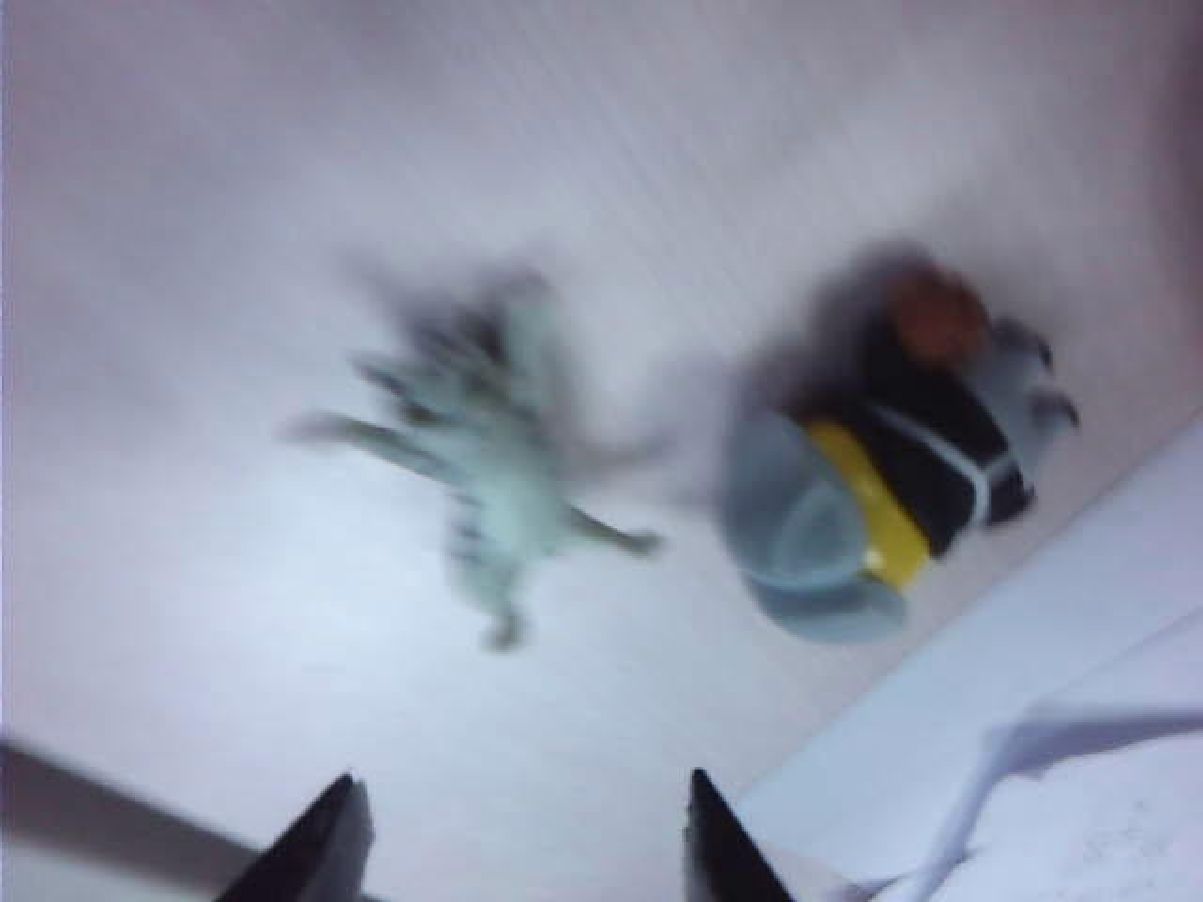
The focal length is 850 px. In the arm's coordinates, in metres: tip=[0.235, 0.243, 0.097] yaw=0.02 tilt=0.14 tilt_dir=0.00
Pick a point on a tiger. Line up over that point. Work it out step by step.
Tiger: pixel (480, 442)
Going straight down, the gripper lands at: (520, 522)
Gap right in the picture ≈ -0.006 m
Gap up in the picture ≈ 0.015 m
Picture right, in the arm's axes = (cos(yaw), sin(yaw)) = (cos(0.02), sin(0.02)) = (1.000, 0.020)
Picture up, in the arm's axes = (-sin(yaw), cos(yaw)) = (-0.020, 1.000)
Move = gap right · picture right + gap up · picture up = -0.006 · (1.000, 0.020) + 0.015 · (-0.020, 1.000) = (-0.006, 0.015) m
New position = tip + move = (0.235, 0.243) + (-0.006, 0.015) = (0.229, 0.258) m
Distance to move = √((-0.006)² + 0.015²) = 0.016 m
Lined up before moving (within 0.02 m)? 0.016 < 0.02, so yes
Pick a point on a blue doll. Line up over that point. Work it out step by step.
Blue doll: pixel (884, 480)
Going straight down, the gripper lands at: (520, 522)
Gap right in the picture ≈ 0.056 m
Gap up in the picture ≈ 0.008 m
Picture right, in the arm's axes = (cos(yaw), sin(yaw)) = (cos(0.02), sin(0.02)) = (1.000, 0.020)
Picture up, in the arm's axes = (-sin(yaw), cos(yaw)) = (-0.020, 1.000)
Move = gap right · picture right + gap up · picture up = 0.056 · (1.000, 0.020) + 0.008 · (-0.020, 1.000) = (0.056, 0.009) m
New position = tip + move = (0.235, 0.243) + (0.056, 0.009) = (0.291, 0.252) m
Distance to move = √(0.056² + 0.009²) = 0.057 m
Lined up before moving (within 0.02 m)? 0.057 ≥ 0.02, so no
